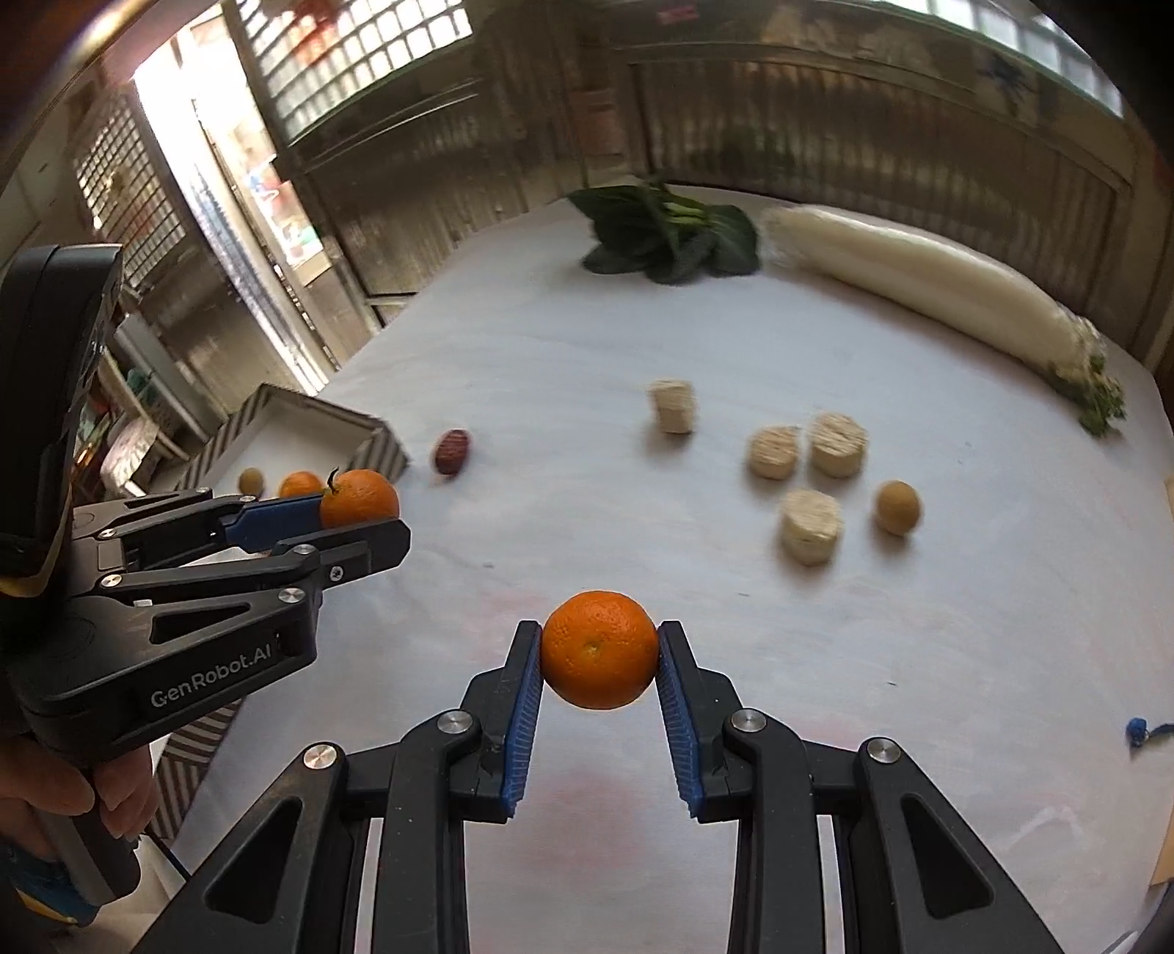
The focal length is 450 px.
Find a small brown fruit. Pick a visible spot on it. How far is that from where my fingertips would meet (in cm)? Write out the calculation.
Where the fingertips would meet: at (594, 645), depth ≈ 12.9 cm
Small brown fruit: at (450, 455), depth ≈ 24.7 cm
Ahead = object depth − fingertip depth = 24.7 − 12.9 = 11.8 cm
Right of the fingertips ≈ -8.1 cm
Down from the fingertips ≈ -7.4 cm
Straight-line distance = √(ahead² + right² + down²) = √(11.8² + (-8.1)² + (-7.4)²) = 16.1 cm
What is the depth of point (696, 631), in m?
0.179
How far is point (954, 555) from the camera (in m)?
0.166
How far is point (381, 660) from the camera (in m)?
0.197
